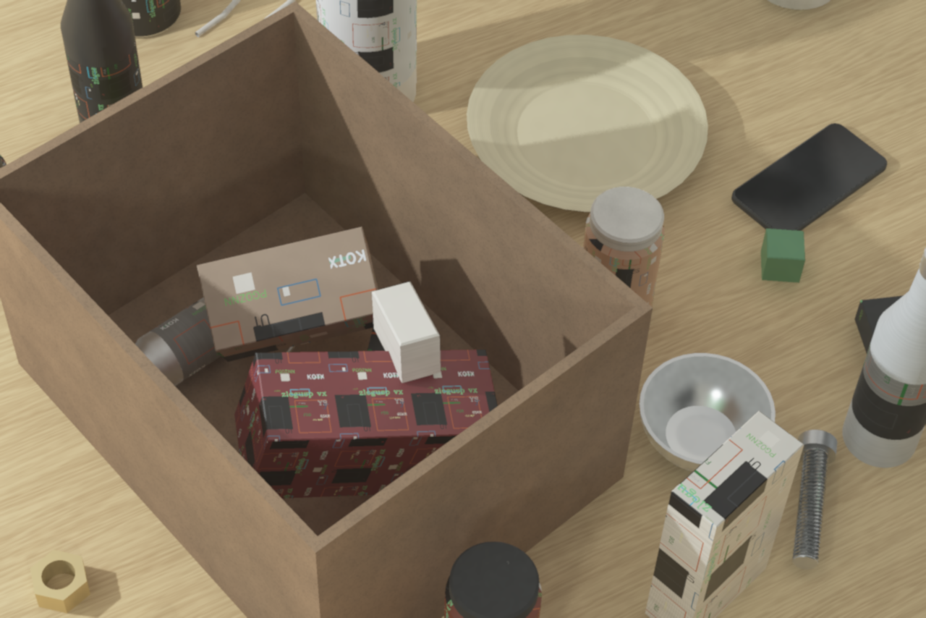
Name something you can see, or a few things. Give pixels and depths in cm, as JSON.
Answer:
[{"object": "cube", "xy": [783, 255], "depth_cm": 157.8}, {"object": "box", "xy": [723, 522], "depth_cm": 125.8}]

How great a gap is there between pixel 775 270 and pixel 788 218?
0.219 ft

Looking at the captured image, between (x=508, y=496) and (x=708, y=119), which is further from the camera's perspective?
(x=708, y=119)

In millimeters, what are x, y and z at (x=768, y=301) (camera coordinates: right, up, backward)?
(259, 6, -1589)

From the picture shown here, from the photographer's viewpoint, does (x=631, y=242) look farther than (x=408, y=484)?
Yes

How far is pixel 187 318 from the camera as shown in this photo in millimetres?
1499

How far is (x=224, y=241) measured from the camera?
63.29 inches

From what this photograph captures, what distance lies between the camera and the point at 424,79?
1.737 meters

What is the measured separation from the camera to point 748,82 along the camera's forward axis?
174.6cm

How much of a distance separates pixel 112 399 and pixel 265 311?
0.140m

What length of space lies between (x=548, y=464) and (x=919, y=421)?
30.5cm

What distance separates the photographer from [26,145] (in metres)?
1.676

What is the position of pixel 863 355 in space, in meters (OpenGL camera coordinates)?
(0.333, -0.039, -1.557)

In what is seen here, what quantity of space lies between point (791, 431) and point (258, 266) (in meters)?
0.447

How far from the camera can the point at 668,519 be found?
4.247ft

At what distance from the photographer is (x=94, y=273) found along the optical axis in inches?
59.42

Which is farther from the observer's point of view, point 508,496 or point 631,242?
point 631,242

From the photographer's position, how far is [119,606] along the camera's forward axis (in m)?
1.398
